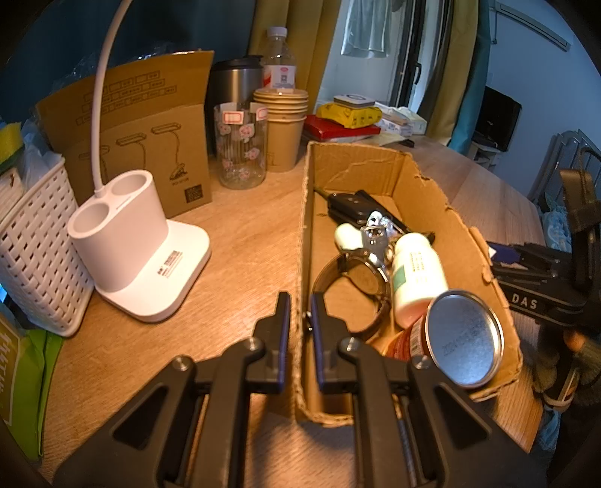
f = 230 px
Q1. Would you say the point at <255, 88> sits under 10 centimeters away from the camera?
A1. No.

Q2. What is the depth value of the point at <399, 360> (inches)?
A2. Roughly 2.8 inches from the viewpoint.

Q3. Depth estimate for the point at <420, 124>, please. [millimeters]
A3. About 563 millimeters from the camera.

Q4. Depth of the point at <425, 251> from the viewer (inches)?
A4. It's about 6.1 inches away.

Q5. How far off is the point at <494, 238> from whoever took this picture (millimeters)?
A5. It's 260 millimeters away.

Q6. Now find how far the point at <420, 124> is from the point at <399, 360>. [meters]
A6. Looks like 0.717 meters.

